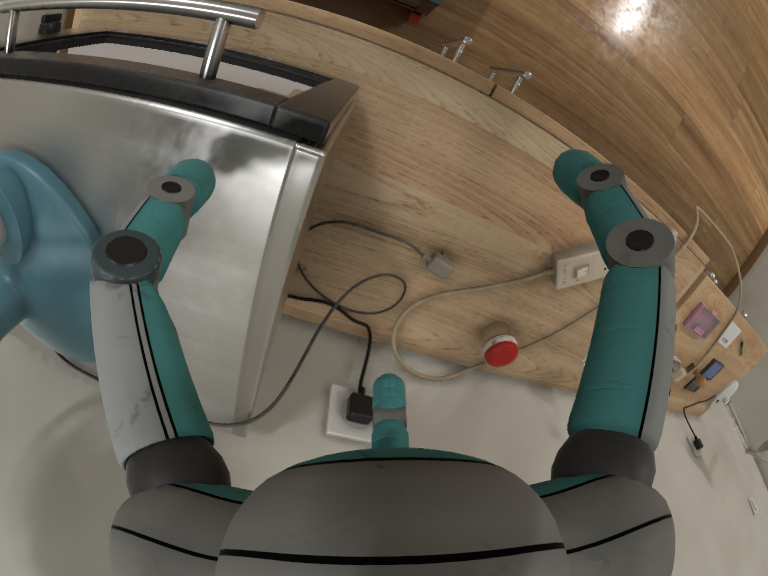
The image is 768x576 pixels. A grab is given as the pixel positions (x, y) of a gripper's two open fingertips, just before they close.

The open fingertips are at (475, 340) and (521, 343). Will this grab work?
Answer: Yes

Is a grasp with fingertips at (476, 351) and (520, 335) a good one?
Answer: Yes

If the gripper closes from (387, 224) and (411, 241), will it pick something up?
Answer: No

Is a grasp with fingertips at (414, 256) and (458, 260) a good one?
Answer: Yes

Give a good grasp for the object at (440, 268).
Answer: [[416, 260], [426, 238]]

